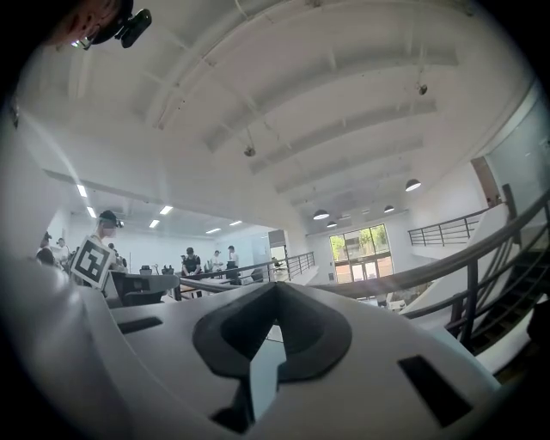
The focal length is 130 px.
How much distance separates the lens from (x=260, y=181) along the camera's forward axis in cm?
437.1

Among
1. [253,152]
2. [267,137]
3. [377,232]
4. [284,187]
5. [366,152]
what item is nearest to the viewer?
[253,152]

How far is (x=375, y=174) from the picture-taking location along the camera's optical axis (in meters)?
4.356

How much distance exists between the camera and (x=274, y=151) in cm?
330.4

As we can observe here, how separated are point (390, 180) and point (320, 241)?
15.602 ft

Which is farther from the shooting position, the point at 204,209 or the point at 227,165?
the point at 227,165

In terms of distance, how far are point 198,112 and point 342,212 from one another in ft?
23.284

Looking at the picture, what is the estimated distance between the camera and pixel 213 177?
2.692 metres

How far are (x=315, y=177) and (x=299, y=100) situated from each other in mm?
2869

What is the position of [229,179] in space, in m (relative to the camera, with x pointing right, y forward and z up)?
(-1.217, 3.114, 1.003)

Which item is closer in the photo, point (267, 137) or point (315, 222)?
point (267, 137)

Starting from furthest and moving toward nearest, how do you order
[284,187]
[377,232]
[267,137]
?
1. [377,232]
2. [284,187]
3. [267,137]

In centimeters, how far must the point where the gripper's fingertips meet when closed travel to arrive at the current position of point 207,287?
135.6

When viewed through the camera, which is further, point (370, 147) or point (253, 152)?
point (370, 147)

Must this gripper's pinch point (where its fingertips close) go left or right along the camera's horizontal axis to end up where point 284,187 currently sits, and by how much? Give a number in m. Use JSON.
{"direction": "right", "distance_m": 0.323}

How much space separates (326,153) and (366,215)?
14.318ft

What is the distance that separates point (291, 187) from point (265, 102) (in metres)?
3.229

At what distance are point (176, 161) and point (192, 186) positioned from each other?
1.828ft

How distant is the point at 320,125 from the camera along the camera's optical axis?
2563 millimetres

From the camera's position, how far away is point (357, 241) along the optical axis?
6.642m

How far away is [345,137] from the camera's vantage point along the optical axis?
9.516 feet

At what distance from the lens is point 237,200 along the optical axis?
328.7 centimetres

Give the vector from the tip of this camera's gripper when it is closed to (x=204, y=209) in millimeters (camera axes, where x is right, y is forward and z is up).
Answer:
(-1437, 2300, 239)

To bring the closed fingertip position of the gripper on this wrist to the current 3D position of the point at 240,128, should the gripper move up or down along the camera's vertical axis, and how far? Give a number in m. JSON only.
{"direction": "up", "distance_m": 1.850}

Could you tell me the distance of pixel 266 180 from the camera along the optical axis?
4597 mm

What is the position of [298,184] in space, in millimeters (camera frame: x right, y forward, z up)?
(819, 4750, 1288)

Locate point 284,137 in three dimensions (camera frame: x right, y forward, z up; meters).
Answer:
(0.197, 2.885, 1.984)
